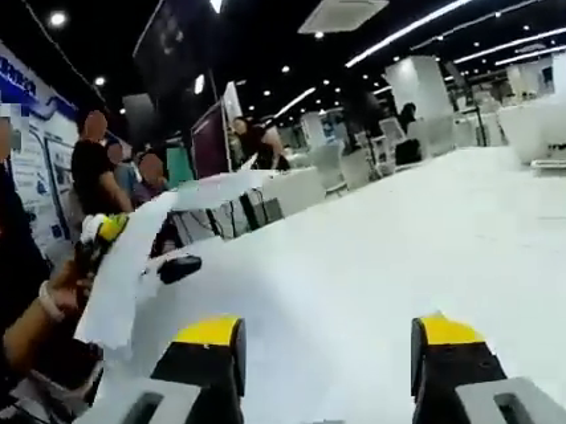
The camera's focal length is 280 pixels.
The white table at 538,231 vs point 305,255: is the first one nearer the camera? Yes
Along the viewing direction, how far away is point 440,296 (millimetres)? Approximately 218 millimetres.
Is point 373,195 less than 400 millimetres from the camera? No
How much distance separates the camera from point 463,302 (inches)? Roughly 7.7 inches.
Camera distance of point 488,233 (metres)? It's about 0.280 metres away.
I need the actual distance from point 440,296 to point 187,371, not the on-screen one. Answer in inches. That's roughly 8.9 inches.
